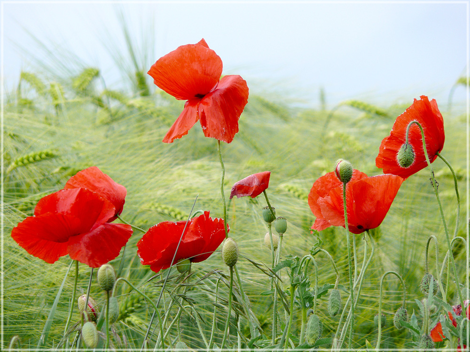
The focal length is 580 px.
the green seed pod near (313, 329) depth value	32.4 centimeters
distance camera to point (251, 188)	37.4 centimeters
camera-to-point (206, 97) distance	40.1 centimeters
camera depth of the red poppy flower near (72, 228)	37.6 centimeters
point (219, 126) depth (from camera)	38.3 centimeters
